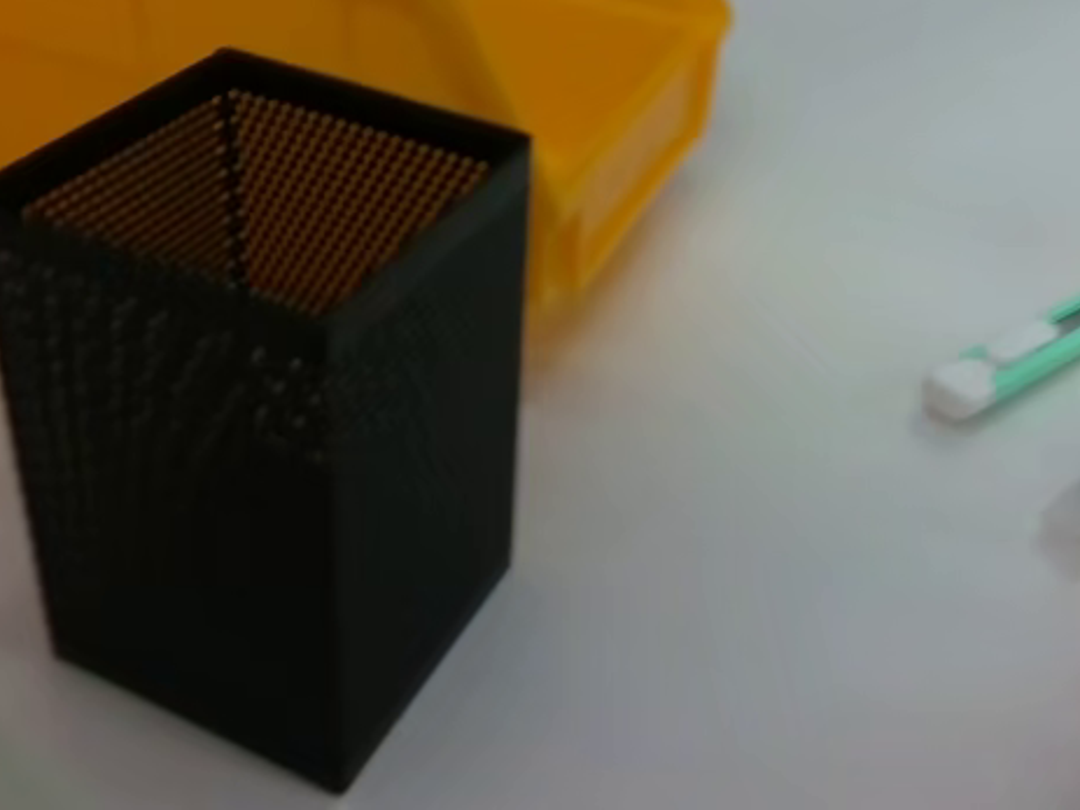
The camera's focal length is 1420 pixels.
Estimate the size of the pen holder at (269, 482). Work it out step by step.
Actual span ≈ 13.1 cm
Edge pixels: (213, 731), (252, 56)
Span in the image = √((252 - 213)² + (731 - 56)²) = 676 px
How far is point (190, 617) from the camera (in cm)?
25.9
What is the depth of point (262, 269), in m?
0.307
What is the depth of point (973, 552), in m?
0.333
